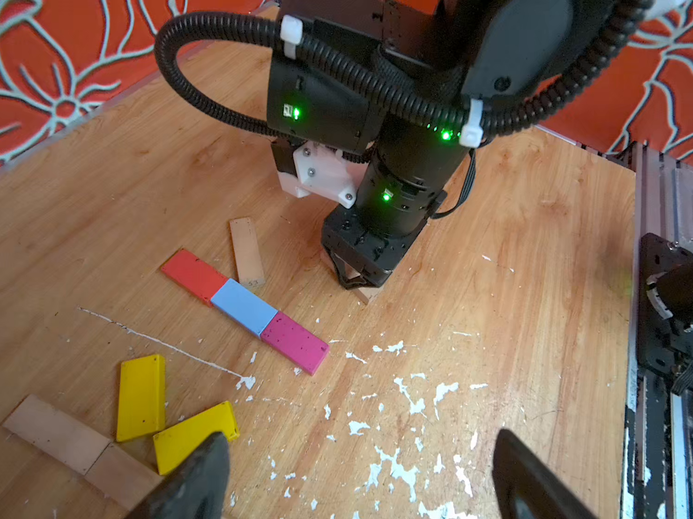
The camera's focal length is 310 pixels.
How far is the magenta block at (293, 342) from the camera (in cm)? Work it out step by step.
Physical span ≈ 6.1 cm
Opposite edges: (268, 324), (321, 362)
Apparent span = √((321 - 268)² + (362 - 324)²) = 65 px
Depth = focal length × physical span / apparent span = 310 × 6.1 / 65 = 29.1 cm
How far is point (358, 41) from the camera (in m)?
0.149
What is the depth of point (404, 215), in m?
0.233
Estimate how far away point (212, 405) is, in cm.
27.2
